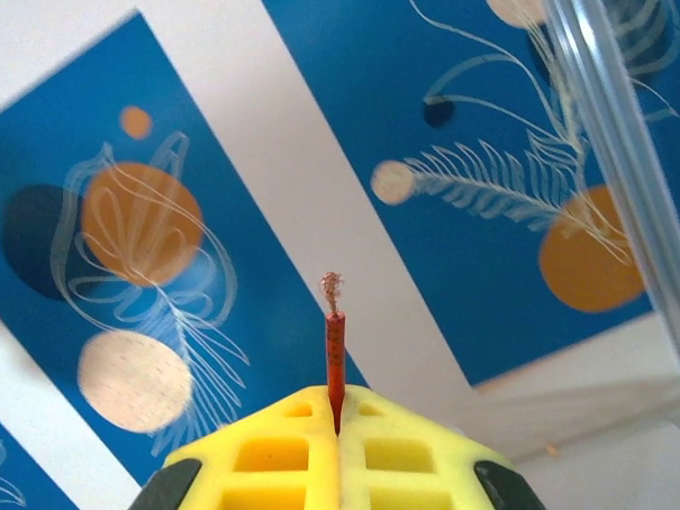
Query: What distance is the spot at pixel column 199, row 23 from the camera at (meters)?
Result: Close to 0.483 m.
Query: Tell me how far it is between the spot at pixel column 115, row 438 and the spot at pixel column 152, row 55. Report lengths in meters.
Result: Around 0.557 m, point to point.
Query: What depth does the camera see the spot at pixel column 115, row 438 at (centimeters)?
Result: Approximately 67.1 cm.
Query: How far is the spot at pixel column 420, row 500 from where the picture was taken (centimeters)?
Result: Its depth is about 6.1 cm.
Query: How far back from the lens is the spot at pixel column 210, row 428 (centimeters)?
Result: I'd estimate 65.6 cm.
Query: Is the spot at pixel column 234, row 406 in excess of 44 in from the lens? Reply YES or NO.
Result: NO
